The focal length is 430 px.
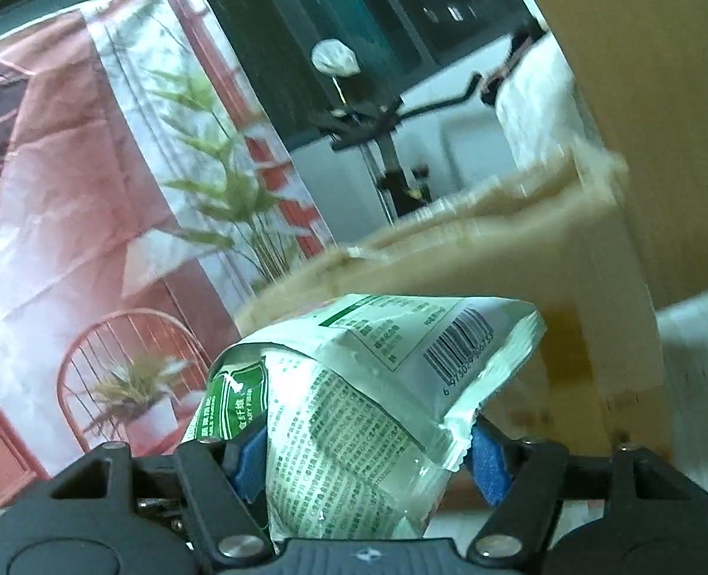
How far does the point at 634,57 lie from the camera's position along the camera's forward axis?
0.44m

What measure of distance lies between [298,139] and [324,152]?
0.421 ft

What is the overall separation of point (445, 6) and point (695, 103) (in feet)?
3.99

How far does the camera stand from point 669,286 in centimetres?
56.9

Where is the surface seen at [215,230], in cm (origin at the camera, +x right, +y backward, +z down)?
(-37.3, -113.2, -15.6)

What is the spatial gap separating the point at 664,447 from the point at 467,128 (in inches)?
52.97

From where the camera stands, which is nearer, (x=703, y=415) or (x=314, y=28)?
(x=703, y=415)

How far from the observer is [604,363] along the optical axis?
22.8cm

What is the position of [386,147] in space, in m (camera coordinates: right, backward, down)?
(0.101, -1.339, -0.445)

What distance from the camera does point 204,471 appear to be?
76 mm

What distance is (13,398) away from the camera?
2.616ft

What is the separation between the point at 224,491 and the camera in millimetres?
70

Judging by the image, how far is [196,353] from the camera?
108.4 centimetres

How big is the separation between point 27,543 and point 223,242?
1153 millimetres

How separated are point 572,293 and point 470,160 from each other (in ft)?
4.48

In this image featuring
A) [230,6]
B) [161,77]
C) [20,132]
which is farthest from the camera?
[230,6]

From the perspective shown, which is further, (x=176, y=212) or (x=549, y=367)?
(x=176, y=212)

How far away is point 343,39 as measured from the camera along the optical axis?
70.32 inches

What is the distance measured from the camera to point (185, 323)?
1.07m

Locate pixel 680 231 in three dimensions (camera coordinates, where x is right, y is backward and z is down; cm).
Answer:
(48.4, -51.5, -9.1)

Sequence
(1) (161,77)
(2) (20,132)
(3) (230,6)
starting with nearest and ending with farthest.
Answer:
(2) (20,132) → (1) (161,77) → (3) (230,6)

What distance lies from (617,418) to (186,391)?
103.7 cm
